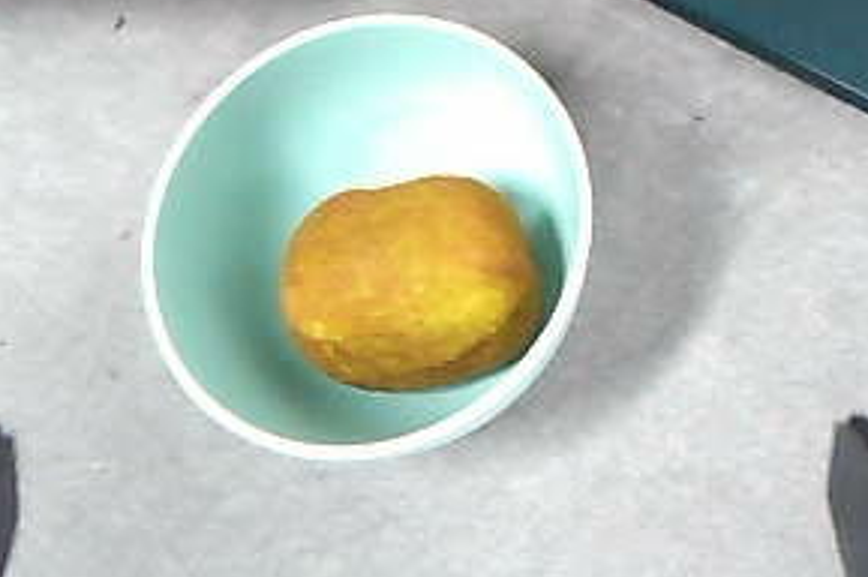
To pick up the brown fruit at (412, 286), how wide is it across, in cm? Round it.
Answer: Around 7 centimetres across.
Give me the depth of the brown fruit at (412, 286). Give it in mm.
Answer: The brown fruit at (412, 286) sits about 346 millimetres away.
